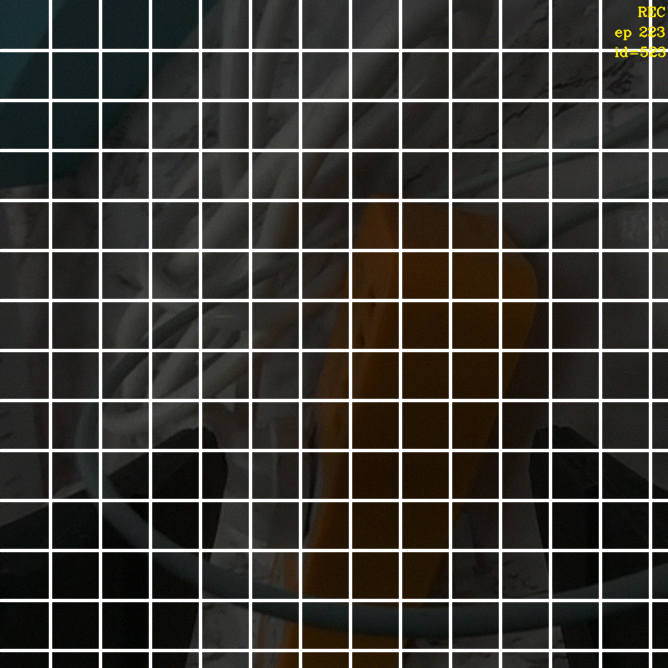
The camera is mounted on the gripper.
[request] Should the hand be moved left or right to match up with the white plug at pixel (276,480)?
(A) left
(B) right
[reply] A
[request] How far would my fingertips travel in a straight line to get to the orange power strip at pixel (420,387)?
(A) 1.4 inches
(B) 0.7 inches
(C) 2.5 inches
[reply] B
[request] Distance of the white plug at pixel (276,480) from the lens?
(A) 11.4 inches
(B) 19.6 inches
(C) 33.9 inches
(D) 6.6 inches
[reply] D
